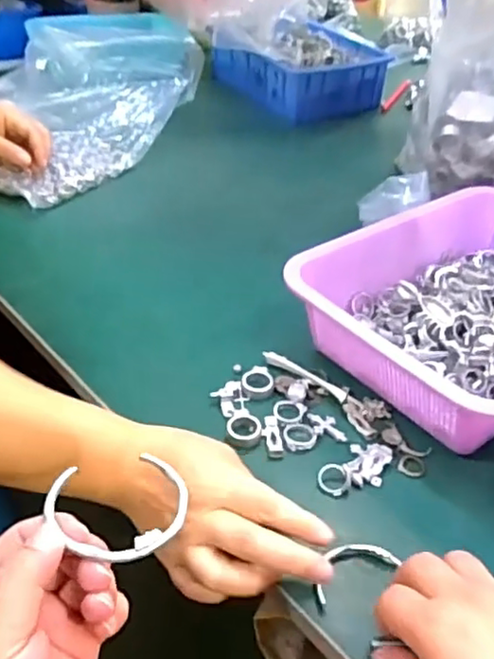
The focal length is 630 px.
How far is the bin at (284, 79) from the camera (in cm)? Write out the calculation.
Edge pixels: (230, 88), (390, 57)
Actual size ~ 27.7 cm
Size in the image = sqrt((390 - 230)**2 + (88 - 57)**2) = 163 px
Depth = focal length * actual size / size in the image = 630 * 27.7 / 163 = 107.1 cm
